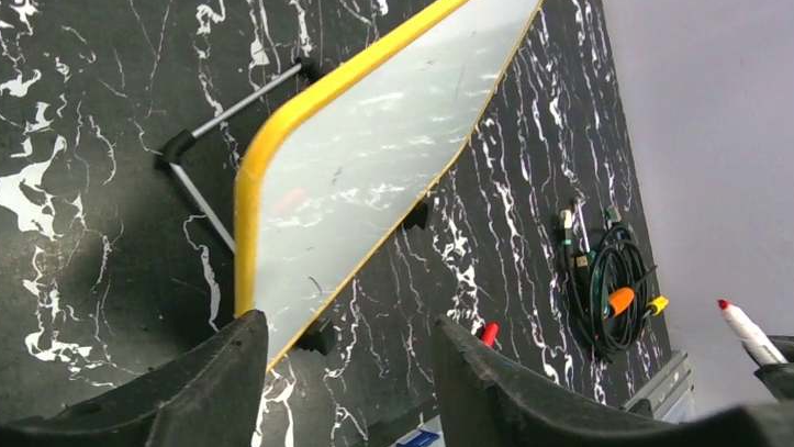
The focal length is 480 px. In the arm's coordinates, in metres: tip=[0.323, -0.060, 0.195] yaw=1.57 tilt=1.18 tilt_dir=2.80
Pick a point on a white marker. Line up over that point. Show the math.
White marker: at (761, 349)
Spot straight below the gripper: (162, 330)
Gap right in the picture ~ 0.219 m
Gap up in the picture ~ -0.011 m
Picture right, in the arm's axes = (cos(yaw), sin(yaw)) = (cos(1.57), sin(1.57)) = (0.001, 1.000)
Picture up, in the arm's axes = (-sin(yaw), cos(yaw)) = (-1.000, 0.001)
Move = gap right * picture right + gap up * picture up = 0.219 * (0.001, 1.000) + (-0.011) * (-1.000, 0.001) = (0.011, 0.219) m
Goal = tip + move = (0.323, -0.060) + (0.011, 0.219) = (0.334, 0.159) m
Length of the move = sqrt(0.011**2 + 0.219**2) = 0.219 m
Lined up before moving (within 0.02 m)? 0.219 >= 0.02, so no
